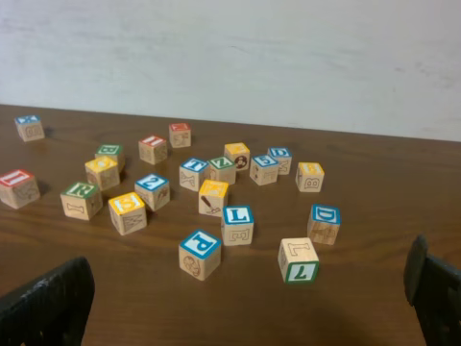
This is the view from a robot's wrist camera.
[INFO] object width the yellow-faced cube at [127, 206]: 0.035 meters
